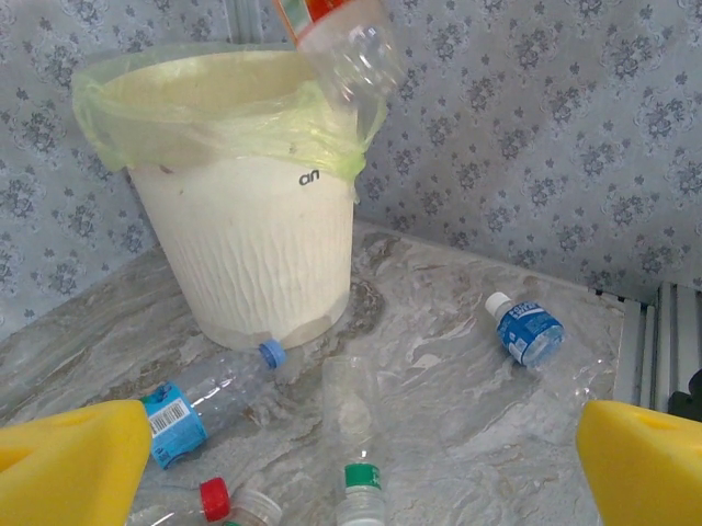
Along the approach vector, what's the offset from the TCP to the scattered bottles located at (203, 400)?
[1] 12.1 cm [2] 5.8 cm [3] 25.0 cm
Answer: [3]
The scattered bottles located at (203, 400), left of the hand or right of it?
[1] right [2] left
Answer: [2]
